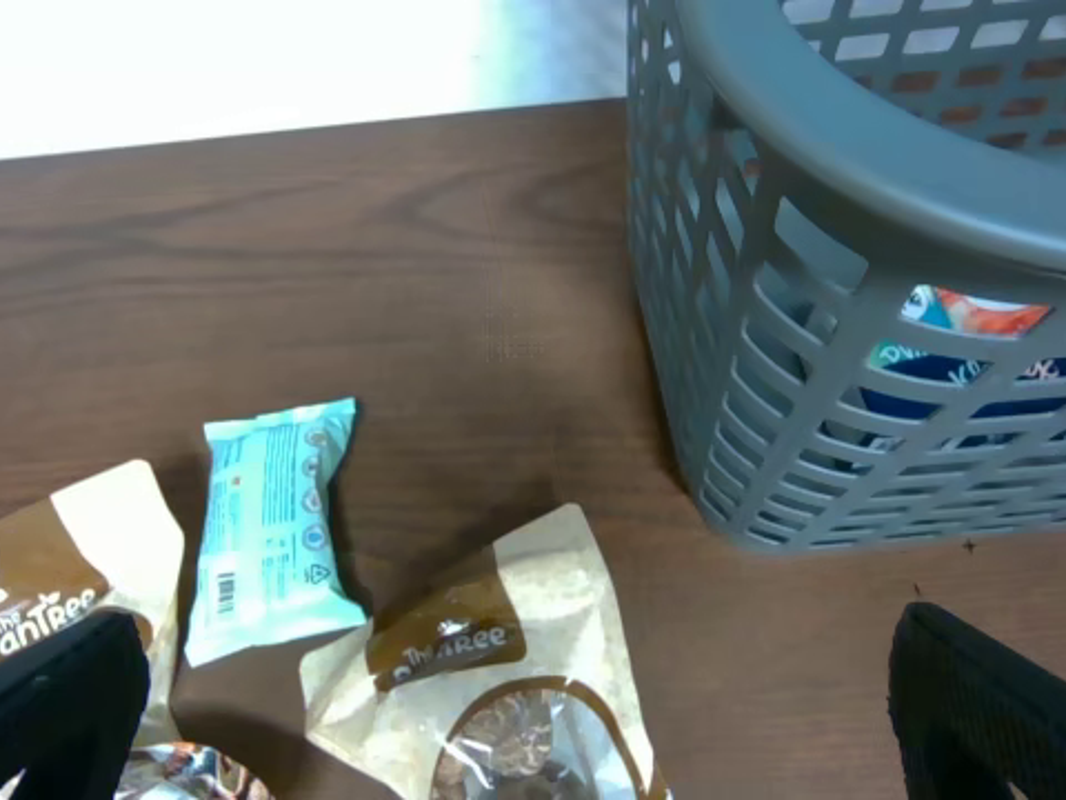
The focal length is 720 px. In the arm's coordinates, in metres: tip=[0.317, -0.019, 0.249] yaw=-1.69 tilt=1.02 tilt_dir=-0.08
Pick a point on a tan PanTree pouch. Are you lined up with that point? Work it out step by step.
Tan PanTree pouch: pixel (471, 696)
Spot straight below the gripper: (511, 795)
Gap right in the picture ≈ -0.015 m
Gap up in the picture ≈ 0.032 m
Picture right, in the arm's axes = (cos(yaw), sin(yaw)) = (cos(-1.69), sin(-1.69)) = (-0.119, -0.993)
Picture up, in the arm's axes = (-sin(yaw), cos(yaw)) = (0.993, -0.119)
Move = gap right * picture right + gap up * picture up = -0.015 * (-0.119, -0.993) + 0.032 * (0.993, -0.119) = (0.034, 0.011) m
Goal = tip + move = (0.317, -0.019) + (0.034, 0.011) = (0.351, -0.008) m
Distance to move = sqrt(0.034^2 + 0.011^2) = 0.036 m
Lined up (within 0.02 m)? 0.036 >= 0.02, so no
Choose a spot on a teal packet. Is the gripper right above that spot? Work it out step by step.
Teal packet: pixel (269, 598)
Spot straight below the gripper: (511, 795)
Gap right in the picture ≈ -0.112 m
Gap up in the picture ≈ 0.078 m
Picture right, in the arm's axes = (cos(yaw), sin(yaw)) = (cos(-1.69), sin(-1.69)) = (-0.119, -0.993)
Picture up, in the arm's axes = (-sin(yaw), cos(yaw)) = (0.993, -0.119)
Move = gap right * picture right + gap up * picture up = -0.112 * (-0.119, -0.993) + 0.078 * (0.993, -0.119) = (0.091, 0.102) m
Goal = tip + move = (0.317, -0.019) + (0.091, 0.102) = (0.408, 0.083) m
Distance to move = sqrt(0.091^2 + 0.102^2) = 0.137 m
Lined up (within 0.02 m)? 0.137 >= 0.02, so no
